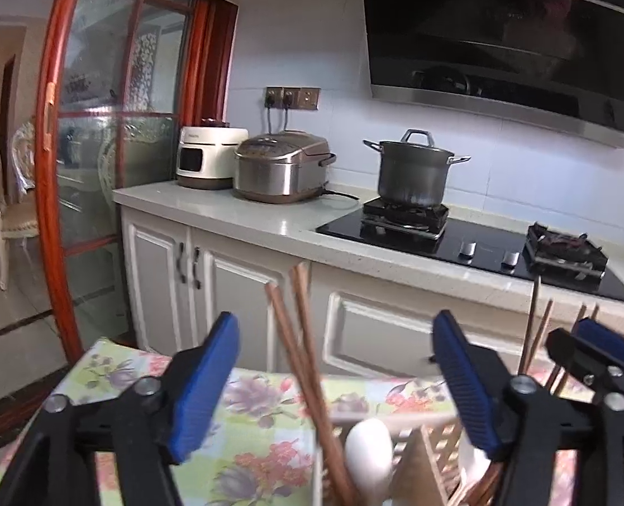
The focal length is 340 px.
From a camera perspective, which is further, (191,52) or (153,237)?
(191,52)

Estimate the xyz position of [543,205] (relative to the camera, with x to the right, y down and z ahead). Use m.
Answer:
(0.787, -0.154, 0.978)

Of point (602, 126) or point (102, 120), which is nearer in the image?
point (602, 126)

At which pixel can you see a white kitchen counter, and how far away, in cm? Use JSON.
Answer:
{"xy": [237, 221], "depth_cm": 83.7}

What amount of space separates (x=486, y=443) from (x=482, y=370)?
2.5cm

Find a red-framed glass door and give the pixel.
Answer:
(114, 154)

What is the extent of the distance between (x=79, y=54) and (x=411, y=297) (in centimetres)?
131.9

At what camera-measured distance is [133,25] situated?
1008mm

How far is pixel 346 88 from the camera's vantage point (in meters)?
1.190

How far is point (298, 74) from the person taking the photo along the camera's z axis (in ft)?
4.140

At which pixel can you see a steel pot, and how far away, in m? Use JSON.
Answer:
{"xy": [413, 168], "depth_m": 0.816}

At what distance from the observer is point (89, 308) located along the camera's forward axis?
1.234m

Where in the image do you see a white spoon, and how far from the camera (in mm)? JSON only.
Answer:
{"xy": [368, 450], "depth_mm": 196}

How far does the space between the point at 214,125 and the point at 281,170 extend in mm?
373

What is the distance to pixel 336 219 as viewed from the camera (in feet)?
2.947

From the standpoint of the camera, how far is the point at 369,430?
8.05 inches

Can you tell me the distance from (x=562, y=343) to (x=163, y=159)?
160.7 cm

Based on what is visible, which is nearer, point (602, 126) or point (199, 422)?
point (199, 422)

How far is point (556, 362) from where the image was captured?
0.448 ft

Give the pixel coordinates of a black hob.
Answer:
(477,249)

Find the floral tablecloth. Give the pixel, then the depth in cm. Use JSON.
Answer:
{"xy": [248, 428], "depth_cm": 35.9}

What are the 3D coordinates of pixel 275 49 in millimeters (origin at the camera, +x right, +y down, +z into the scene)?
(-167, -856, 1276)

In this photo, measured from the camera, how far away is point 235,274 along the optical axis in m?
0.894
